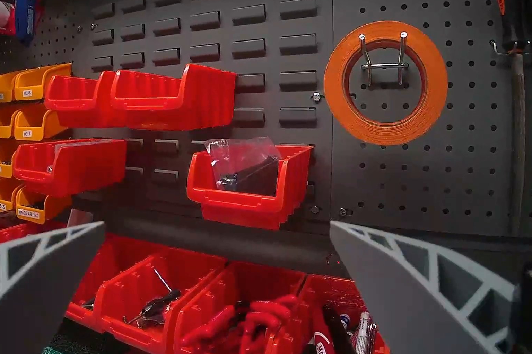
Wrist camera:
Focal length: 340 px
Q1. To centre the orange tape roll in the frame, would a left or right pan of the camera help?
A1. Right

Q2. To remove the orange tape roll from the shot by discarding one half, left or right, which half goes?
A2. Right

